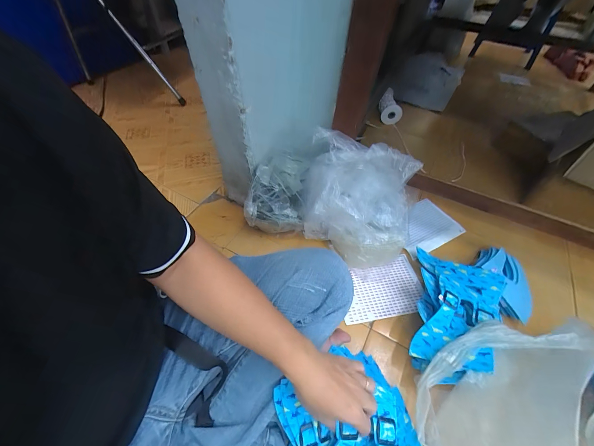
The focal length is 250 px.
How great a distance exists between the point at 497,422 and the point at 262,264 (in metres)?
0.43

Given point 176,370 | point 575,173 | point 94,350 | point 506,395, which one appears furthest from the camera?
point 575,173

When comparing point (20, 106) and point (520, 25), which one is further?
point (520, 25)

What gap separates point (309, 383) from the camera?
0.991ft

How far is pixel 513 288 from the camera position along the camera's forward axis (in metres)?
0.57

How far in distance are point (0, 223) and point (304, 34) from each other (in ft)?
1.17

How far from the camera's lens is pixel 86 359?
0.23 metres

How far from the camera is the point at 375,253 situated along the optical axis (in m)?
0.61

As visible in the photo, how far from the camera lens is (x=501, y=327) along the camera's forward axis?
421mm

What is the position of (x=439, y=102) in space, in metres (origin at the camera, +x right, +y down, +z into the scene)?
(0.661, -0.557, 1.176)

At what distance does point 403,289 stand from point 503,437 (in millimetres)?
289

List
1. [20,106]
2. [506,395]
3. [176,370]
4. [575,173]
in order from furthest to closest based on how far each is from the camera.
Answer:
[575,173] → [506,395] → [176,370] → [20,106]

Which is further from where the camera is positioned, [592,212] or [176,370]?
[592,212]

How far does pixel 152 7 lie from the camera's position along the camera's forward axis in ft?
4.23

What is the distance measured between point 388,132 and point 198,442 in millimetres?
1164

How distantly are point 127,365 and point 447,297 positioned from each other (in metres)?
0.51

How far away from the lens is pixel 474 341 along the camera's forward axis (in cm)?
42.4

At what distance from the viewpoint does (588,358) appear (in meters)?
0.38

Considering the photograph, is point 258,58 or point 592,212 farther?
point 592,212

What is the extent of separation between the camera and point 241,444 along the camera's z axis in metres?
0.35

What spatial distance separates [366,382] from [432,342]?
19.2 cm

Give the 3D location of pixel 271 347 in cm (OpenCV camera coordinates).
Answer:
(-3.1, 15.1, 30.7)

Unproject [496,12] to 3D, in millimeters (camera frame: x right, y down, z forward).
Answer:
(1144, -1207, 1449)
